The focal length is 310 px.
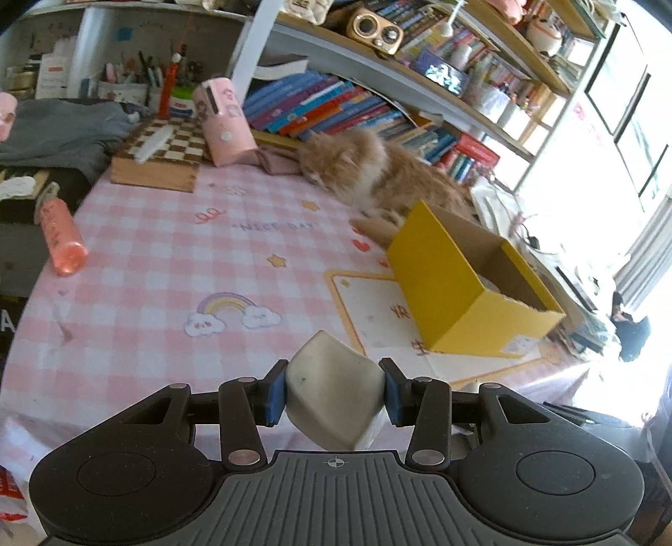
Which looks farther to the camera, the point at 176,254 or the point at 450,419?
the point at 176,254

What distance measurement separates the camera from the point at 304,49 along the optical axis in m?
0.687

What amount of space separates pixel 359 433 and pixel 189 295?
25.7 cm

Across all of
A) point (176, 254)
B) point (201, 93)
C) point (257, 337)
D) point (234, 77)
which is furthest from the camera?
point (234, 77)

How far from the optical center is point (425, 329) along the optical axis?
41.1 centimetres

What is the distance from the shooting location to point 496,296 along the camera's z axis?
337 millimetres

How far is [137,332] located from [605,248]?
10.453ft

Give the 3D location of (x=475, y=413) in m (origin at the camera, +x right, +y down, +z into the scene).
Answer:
(0.043, 0.039, 0.087)

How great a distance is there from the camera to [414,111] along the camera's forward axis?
0.836m

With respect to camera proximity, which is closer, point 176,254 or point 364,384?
point 364,384

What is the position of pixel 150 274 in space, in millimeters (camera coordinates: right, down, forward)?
(-203, -16, 298)

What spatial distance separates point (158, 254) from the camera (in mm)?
323

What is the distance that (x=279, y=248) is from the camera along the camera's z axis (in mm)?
429

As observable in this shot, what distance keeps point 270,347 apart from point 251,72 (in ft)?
1.772

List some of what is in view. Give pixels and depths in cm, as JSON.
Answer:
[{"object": "rounded off-white block", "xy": [334, 389], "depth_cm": 12.2}]

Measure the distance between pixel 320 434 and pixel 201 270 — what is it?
0.911 feet

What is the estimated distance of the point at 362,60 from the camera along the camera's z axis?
2.107 feet

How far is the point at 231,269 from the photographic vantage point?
1.178 feet
